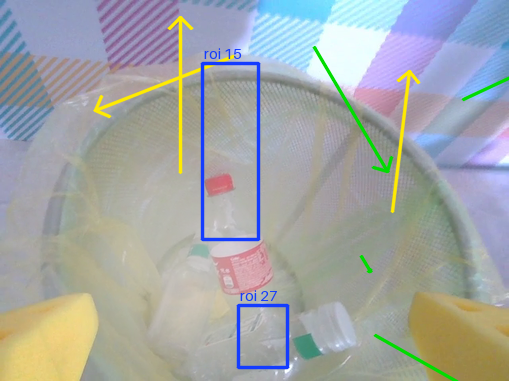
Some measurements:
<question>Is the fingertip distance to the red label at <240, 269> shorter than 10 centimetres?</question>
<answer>no</answer>
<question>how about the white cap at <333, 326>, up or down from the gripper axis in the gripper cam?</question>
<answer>down</answer>
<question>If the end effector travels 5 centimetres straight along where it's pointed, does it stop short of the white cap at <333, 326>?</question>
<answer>yes</answer>
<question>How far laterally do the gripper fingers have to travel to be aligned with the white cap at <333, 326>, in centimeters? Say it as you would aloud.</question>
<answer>seven centimetres to the right</answer>
